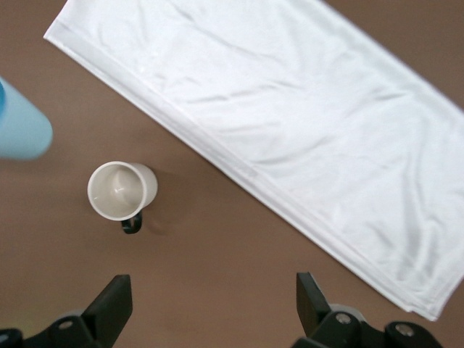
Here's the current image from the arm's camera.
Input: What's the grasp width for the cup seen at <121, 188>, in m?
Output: 0.098 m.
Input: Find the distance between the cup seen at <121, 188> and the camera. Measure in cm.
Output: 52.5 cm.
